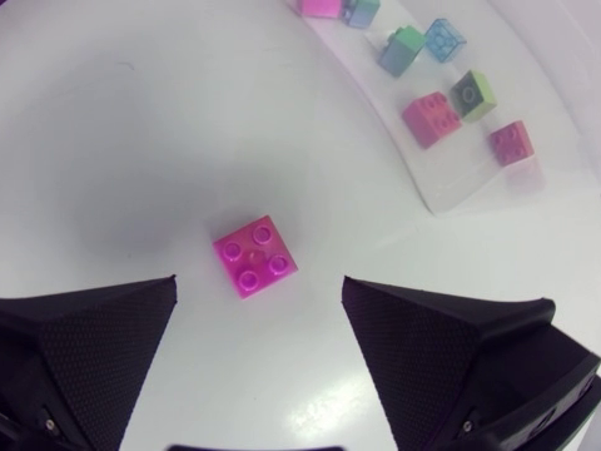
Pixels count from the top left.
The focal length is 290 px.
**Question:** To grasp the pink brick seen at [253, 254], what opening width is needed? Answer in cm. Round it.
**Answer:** about 3 cm

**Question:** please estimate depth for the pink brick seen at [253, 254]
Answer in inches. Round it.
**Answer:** about 5 in

